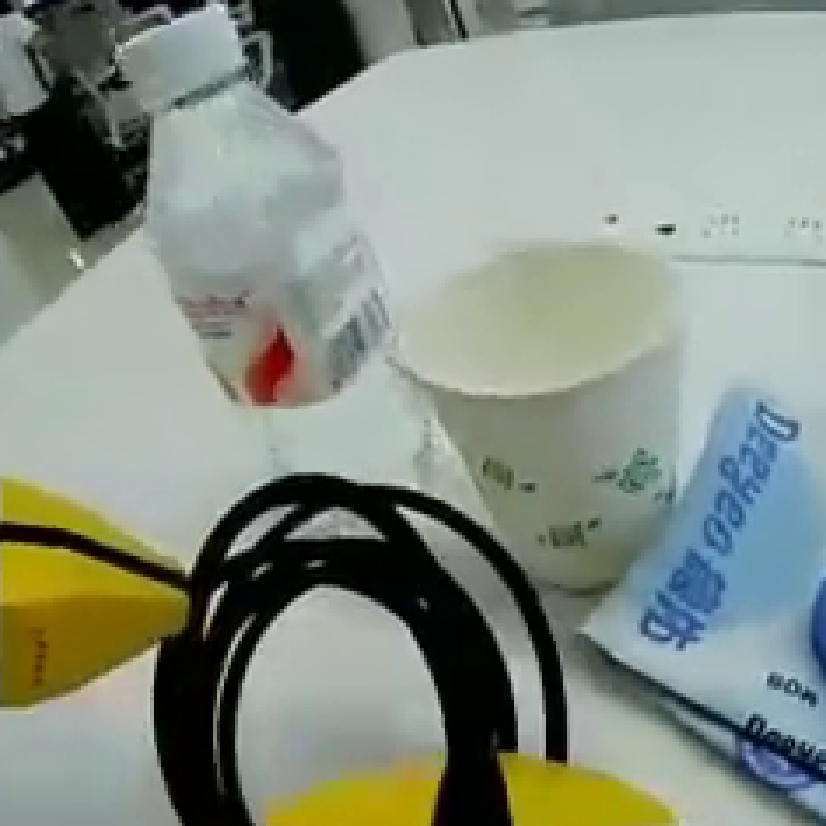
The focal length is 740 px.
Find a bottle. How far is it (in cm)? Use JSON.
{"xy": [260, 243], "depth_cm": 21.6}
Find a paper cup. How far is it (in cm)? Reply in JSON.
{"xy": [547, 355], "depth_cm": 19.5}
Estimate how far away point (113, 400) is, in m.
0.427
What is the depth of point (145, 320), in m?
0.505
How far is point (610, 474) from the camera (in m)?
0.205
